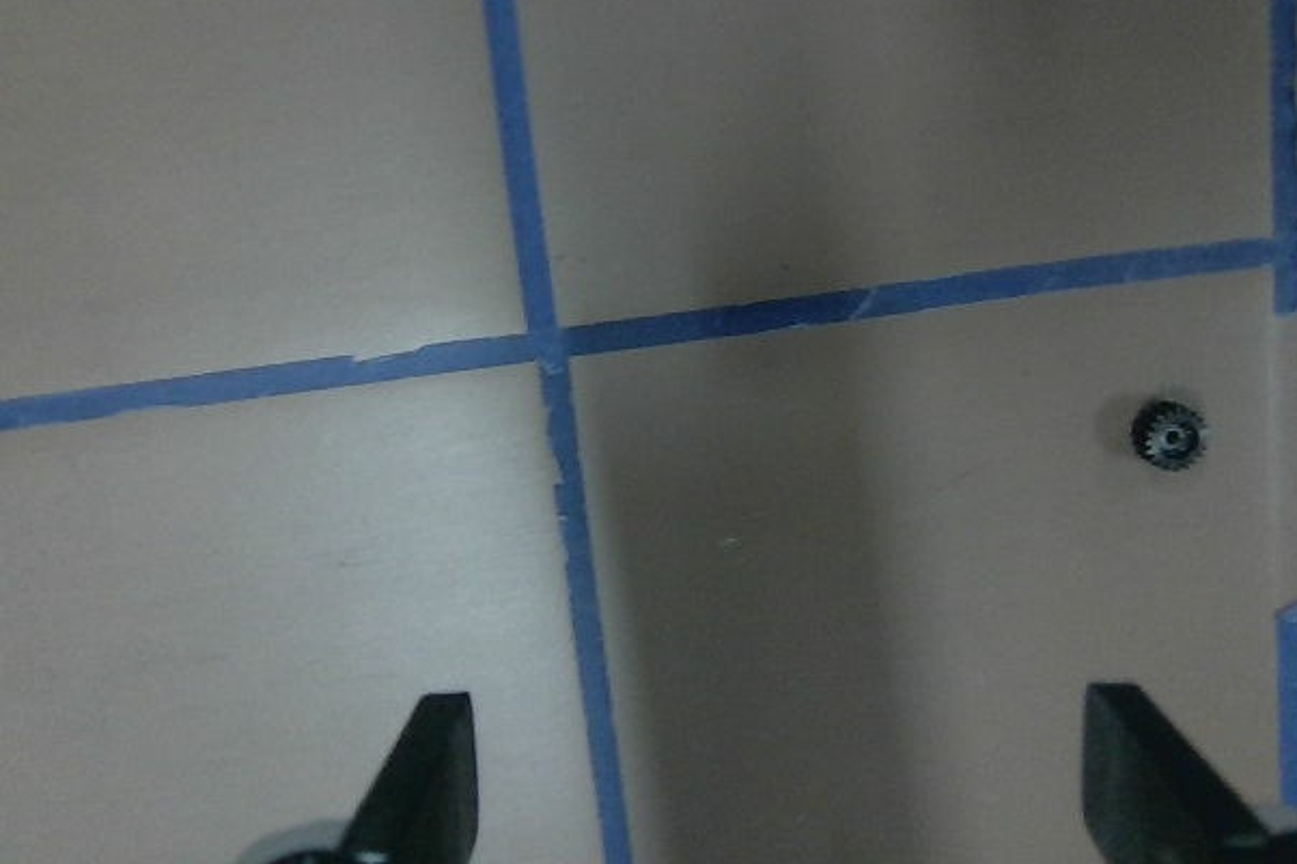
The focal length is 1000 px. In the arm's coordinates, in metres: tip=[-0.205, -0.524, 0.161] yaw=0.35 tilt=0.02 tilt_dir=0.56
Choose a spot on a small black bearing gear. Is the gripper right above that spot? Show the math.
Small black bearing gear: at (1170, 432)
Going straight down, the gripper lands at: (724, 467)
Error right in the image ≈ 0.147 m
Error up in the image ≈ 0.009 m
Image right, in the arm's axes = (cos(yaw), sin(yaw)) = (cos(0.35), sin(0.35)) = (0.939, 0.343)
Image up, in the arm's axes = (-sin(yaw), cos(yaw)) = (-0.343, 0.939)
Move = error right × image right + error up × image up = 0.147 × (0.939, 0.343) + 0.009 × (-0.343, 0.939) = (0.135, 0.059) m
Goal = tip + move = (-0.205, -0.524) + (0.135, 0.059) = (-0.070, -0.465) m
Length of the move = √(0.135² + 0.059²) = 0.147 m
Lined up (within 0.02 m)? 0.147 ≥ 0.02, so no
